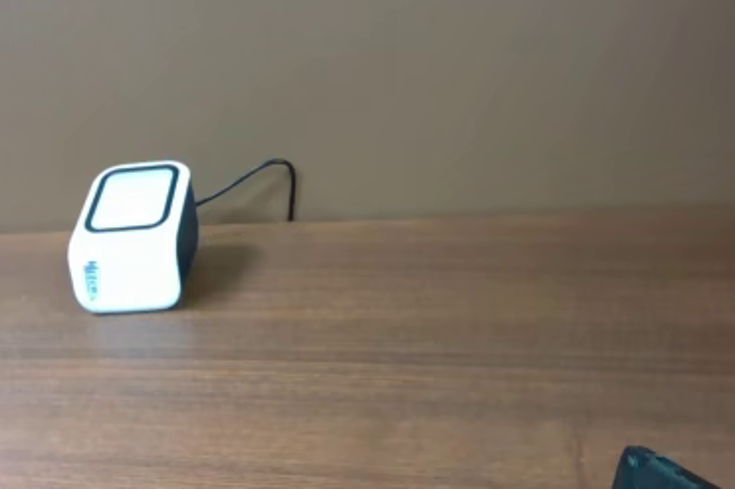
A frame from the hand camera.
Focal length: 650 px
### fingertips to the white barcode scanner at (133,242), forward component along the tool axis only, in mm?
377 mm

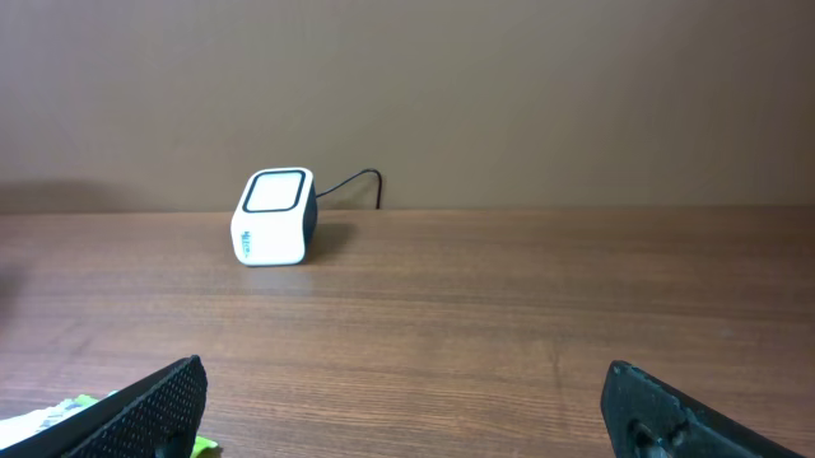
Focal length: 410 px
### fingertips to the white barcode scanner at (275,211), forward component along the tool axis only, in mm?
386 mm

